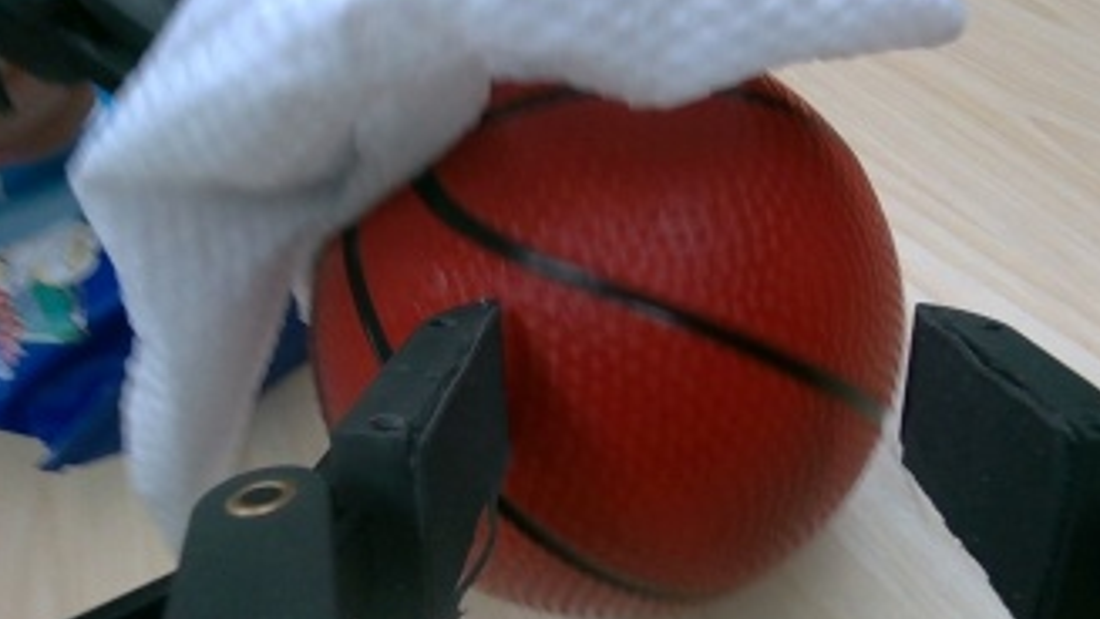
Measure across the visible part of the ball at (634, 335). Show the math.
True size ≈ 8.5 cm
Endpoints: (457, 146), (814, 527)
Apparent size = √((814 − 457)² + (527 − 146)²) = 522 px
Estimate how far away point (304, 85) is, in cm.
9.4
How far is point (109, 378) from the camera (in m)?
0.193
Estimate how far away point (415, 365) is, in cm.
7.8
